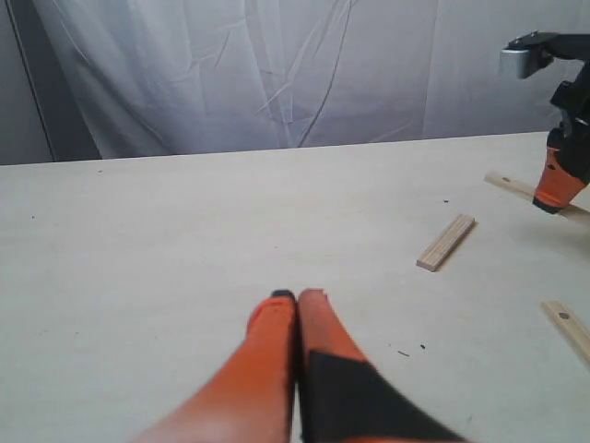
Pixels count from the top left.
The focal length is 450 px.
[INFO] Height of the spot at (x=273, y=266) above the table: 0.0 centimeters
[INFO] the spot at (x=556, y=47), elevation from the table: 20.1 centimeters
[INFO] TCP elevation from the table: 18.9 centimeters
